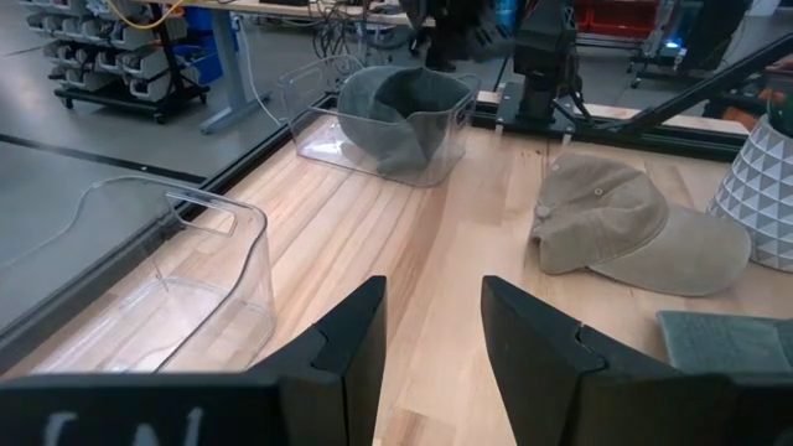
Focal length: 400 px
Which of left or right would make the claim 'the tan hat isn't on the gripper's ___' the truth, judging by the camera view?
left
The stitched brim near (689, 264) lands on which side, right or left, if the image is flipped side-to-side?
left
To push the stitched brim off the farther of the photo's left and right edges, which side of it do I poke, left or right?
right
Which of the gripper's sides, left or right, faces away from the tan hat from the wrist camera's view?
left
